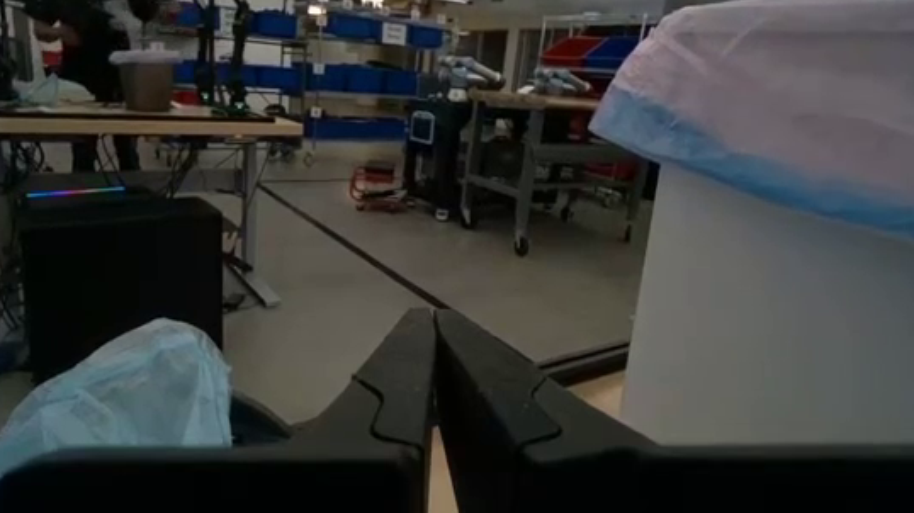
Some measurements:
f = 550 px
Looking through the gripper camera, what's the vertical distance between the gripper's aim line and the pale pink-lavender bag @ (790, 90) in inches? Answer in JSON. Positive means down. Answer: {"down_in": -1.5}
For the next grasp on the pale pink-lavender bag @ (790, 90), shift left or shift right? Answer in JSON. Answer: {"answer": "right"}
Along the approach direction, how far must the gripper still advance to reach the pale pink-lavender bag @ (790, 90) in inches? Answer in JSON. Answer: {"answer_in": 5.2}
